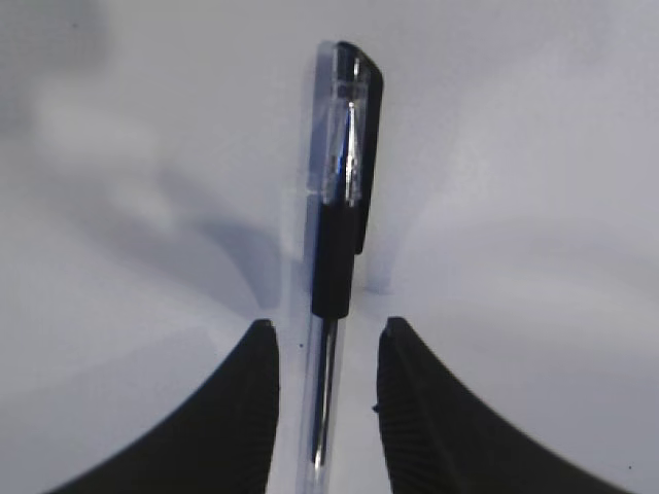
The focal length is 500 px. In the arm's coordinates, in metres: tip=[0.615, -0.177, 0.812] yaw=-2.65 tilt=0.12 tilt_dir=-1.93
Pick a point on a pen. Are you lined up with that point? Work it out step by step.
Pen: pixel (340, 237)
Where the gripper would land: (321, 309)
Error right in the picture ≈ 0.005 m
Error up in the picture ≈ 0.019 m
Picture right, in the arm's axes = (cos(yaw), sin(yaw)) = (cos(-2.65), sin(-2.65)) = (-0.882, -0.472)
Picture up, in the arm's axes = (-sin(yaw), cos(yaw)) = (0.472, -0.882)
Move = error right * picture right + error up * picture up = 0.005 * (-0.882, -0.472) + 0.019 * (0.472, -0.882) = (0.005, -0.019) m
New position = tip + move = (0.615, -0.177) + (0.005, -0.019) = (0.620, -0.196) m
Length of the move = sqrt(0.005^2 + (-0.019)^2) = 0.01965 m
Lined up (within 0.02 m)? 0.01965 < 0.02, so yes
